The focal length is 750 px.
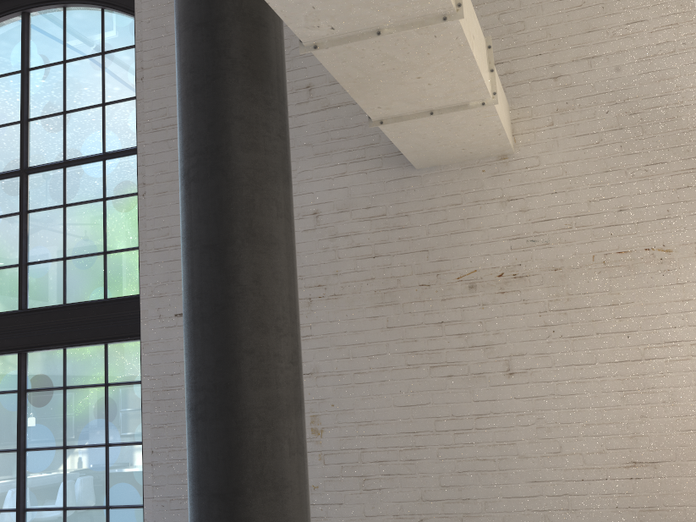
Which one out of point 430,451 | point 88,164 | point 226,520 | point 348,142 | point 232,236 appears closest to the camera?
point 226,520

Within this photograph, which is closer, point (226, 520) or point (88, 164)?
point (226, 520)

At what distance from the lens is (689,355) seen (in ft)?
12.7

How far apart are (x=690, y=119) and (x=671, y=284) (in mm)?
918

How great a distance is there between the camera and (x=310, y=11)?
265 centimetres

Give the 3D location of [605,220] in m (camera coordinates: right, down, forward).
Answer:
(1.43, -0.23, 4.12)

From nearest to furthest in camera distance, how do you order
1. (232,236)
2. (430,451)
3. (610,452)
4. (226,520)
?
(226,520) < (232,236) < (610,452) < (430,451)

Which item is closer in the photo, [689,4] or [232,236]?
[232,236]

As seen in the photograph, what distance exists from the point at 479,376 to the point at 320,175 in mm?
1590

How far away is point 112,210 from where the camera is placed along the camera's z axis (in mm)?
5620

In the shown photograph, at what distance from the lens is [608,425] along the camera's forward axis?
3957 millimetres

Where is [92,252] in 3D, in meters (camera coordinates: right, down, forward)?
(-1.89, -0.06, 5.62)

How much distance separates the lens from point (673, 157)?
406cm

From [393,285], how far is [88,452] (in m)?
2.59

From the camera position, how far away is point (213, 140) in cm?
337

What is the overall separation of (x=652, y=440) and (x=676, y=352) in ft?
1.57

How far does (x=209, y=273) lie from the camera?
327cm

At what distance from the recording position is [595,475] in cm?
394

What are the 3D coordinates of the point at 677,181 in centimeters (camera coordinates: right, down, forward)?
(180, -43, 403)

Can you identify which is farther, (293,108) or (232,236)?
(293,108)

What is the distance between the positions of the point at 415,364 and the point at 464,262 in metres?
0.66

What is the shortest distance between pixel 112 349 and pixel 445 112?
123 inches

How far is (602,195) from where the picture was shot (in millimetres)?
4150
